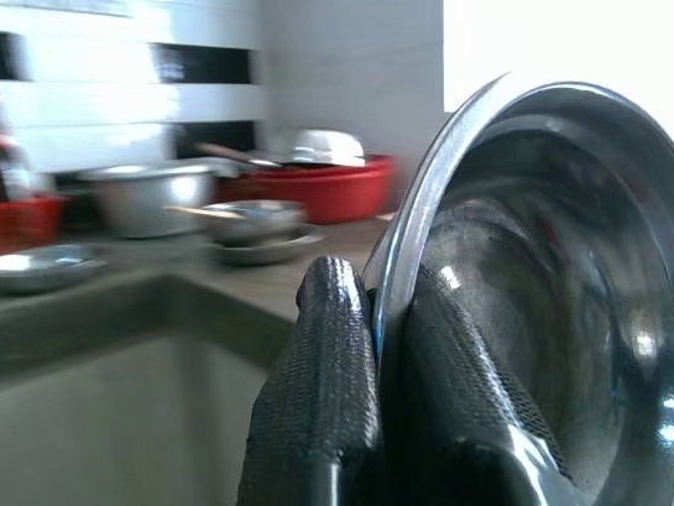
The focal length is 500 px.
**Question:** What distance separates the steel bowl at x=549, y=312 from the camera, in centimeters? Round it. Leave out the unit.
**Answer:** 16

**Question:** Depth estimate for the spot at x=430, y=365, please. (in centimeters) Round it. Leave out the unit.
**Answer:** 7

**Question:** Length of the straight line joining the steel bowl at x=549, y=312 and the spot at x=497, y=375, in centimeters? Round it. Leave out the unit.
**Answer:** 11

**Question:** What's the 3D distance the spot at x=547, y=102 to the spot at x=470, y=400, in centimeters? Round it. Leave out the unit.
**Answer:** 9

**Question:** I'd like the distance from the camera to the spot at x=549, y=142. (in centimeters) Round it. Leave out the unit.
**Answer:** 14

**Question:** From where this photo was taken, how far away is the spot at x=470, y=400, in centimeters? Round it. Leave out the unit.
**Answer:** 6

**Question:** what is distance between the spot at x=430, y=365 and the spot at x=230, y=182
(in centimeters) Round it. Leave out the unit.
**Answer:** 98

**Question:** Nearer to camera: the spot at x=497, y=375, or the spot at x=230, y=182?
**Answer:** spot at x=497, y=375

